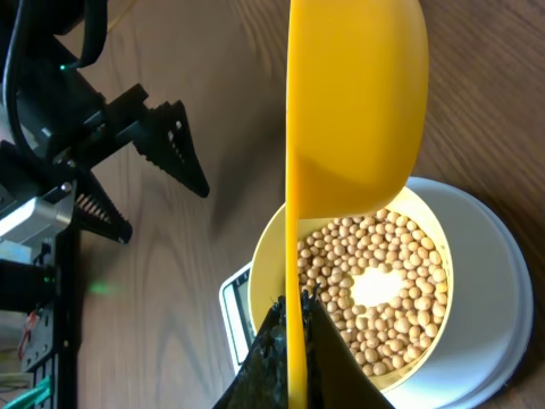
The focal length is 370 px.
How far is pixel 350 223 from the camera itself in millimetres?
239

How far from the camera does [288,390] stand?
63 millimetres

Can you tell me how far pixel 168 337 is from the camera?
0.377 metres

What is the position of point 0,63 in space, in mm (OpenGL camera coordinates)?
(-179, 93, -247)

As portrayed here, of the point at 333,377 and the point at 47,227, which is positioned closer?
the point at 333,377

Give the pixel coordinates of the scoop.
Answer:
[358,102]

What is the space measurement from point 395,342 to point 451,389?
3.5cm

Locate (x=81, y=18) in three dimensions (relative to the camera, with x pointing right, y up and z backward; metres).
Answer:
(-0.130, 0.127, -0.253)

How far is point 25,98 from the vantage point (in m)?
0.257

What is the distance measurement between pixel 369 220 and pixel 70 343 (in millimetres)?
429

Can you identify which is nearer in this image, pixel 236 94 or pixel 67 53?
pixel 67 53

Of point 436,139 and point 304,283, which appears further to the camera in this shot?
point 436,139

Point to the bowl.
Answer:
(266, 256)

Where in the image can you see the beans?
[422, 303]

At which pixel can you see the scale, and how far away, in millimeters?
(494, 307), 186 millimeters

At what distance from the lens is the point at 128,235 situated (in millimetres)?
354

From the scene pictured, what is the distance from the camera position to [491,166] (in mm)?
247

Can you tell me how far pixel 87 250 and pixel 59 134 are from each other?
31.3 cm

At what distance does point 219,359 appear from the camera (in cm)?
32.9

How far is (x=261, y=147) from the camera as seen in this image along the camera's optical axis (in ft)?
1.283

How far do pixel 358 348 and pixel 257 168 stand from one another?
219mm
